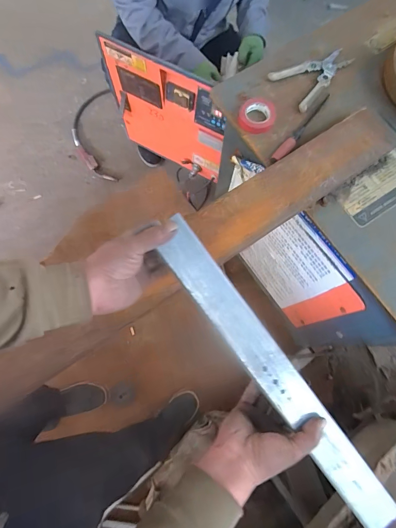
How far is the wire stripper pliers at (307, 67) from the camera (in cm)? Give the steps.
Opposite edges: (299, 112), (352, 59)
Physical size across the view: about 16.5 cm
Size in pixels = sqrt((352 - 299)^2 + (112 - 59)^2) = 75 px
Focal length: about 320 px
Distance = focal length * physical size / size in pixels = 320 * 16.5 / 75 = 70.4 cm
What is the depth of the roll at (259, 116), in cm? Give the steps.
Opposite edges: (237, 116), (276, 116)
Physical size across the view: about 8.1 cm
Size in pixels = 276 - 237 = 39 px
Distance = focal length * physical size / size in pixels = 320 * 8.1 / 39 = 66.5 cm
